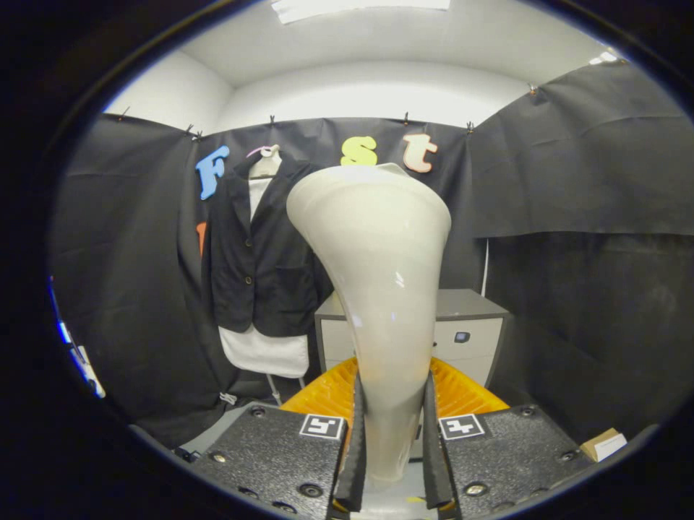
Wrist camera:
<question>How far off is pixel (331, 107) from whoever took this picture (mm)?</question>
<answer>I'd estimate 1177 millimeters.</answer>
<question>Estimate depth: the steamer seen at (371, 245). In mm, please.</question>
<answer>Roughly 112 millimeters from the viewpoint.</answer>
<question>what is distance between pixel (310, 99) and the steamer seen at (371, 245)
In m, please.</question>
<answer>Around 1.666 meters.</answer>
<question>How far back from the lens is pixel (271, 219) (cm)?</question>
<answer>I'd say 69.4 centimeters.</answer>
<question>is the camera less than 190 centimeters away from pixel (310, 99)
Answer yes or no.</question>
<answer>yes</answer>
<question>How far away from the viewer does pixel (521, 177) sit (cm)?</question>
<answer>About 65.9 centimeters from the camera.</answer>
